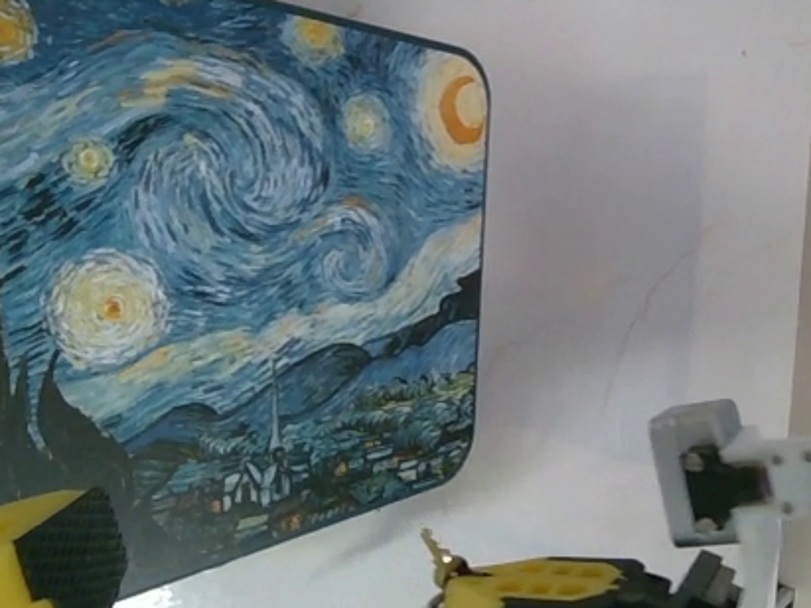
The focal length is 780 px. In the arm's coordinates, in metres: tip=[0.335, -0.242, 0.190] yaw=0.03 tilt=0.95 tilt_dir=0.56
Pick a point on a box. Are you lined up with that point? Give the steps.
Box: at (168, 281)
Spot straight below the gripper: (127, 398)
Gap right in the image ≈ 0.009 m
Gap up in the image ≈ 0.024 m
Image right, in the arm's axes = (cos(yaw), sin(yaw)) = (cos(0.03), sin(0.03)) = (1.000, 0.030)
Image up, in the arm's axes = (-sin(yaw), cos(yaw)) = (-0.030, 1.000)
Move = gap right × image right + gap up × image up = 0.009 × (1.000, 0.030) + 0.024 × (-0.030, 1.000) = (0.008, 0.024) m
Target = tip + move = (0.335, -0.242) + (0.008, 0.024) = (0.343, -0.218) m
Length of the move = √(0.008² + 0.024²) = 0.025 m
Lined up (within 0.02 m)? 0.025 ≥ 0.02, so no
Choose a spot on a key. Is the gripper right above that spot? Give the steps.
Key: at (437, 553)
Spot straight below the gripper: (127, 398)
Gap right in the image ≈ 0.154 m
Gap up in the image ≈ -0.106 m
Image right, in the arm's axes = (cos(yaw), sin(yaw)) = (cos(0.03), sin(0.03)) = (1.000, 0.030)
Image up, in the arm's axes = (-sin(yaw), cos(yaw)) = (-0.030, 1.000)
Move = gap right × image right + gap up × image up = 0.154 × (1.000, 0.030) + (-0.106) × (-0.030, 1.000) = (0.157, -0.101) m
Target = tip + move = (0.335, -0.242) + (0.157, -0.101) = (0.492, -0.343) m
Length of the move = √(0.157² + (-0.101)²) = 0.187 m
Lined up (within 0.02 m)? 0.187 ≥ 0.02, so no
